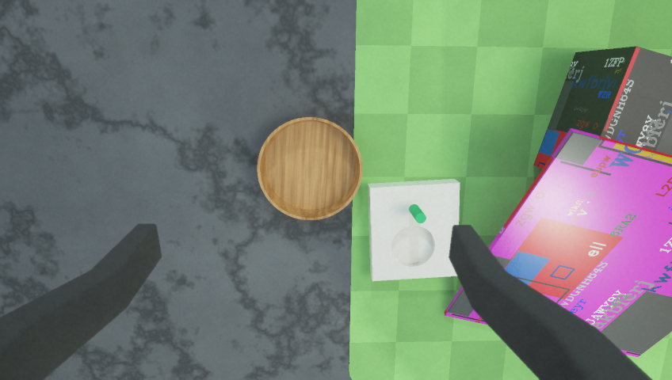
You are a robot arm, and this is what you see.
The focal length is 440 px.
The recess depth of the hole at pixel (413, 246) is 6 mm.
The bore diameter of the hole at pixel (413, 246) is 33 mm.
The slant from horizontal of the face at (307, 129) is 0 deg.
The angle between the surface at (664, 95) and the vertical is 90 deg.
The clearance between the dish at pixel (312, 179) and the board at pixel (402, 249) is 8 mm.
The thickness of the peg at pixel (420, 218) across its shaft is 7 mm.
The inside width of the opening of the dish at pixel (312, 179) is 70 mm.
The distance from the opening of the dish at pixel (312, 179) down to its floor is 13 mm.
